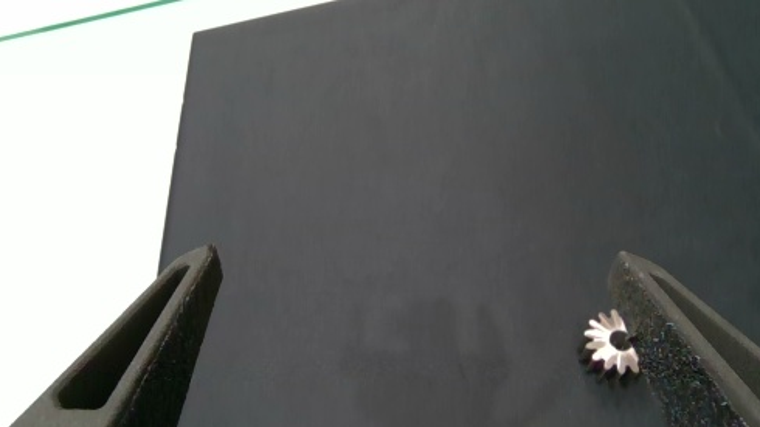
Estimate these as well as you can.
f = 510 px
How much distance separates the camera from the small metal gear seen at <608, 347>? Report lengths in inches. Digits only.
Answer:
14.5
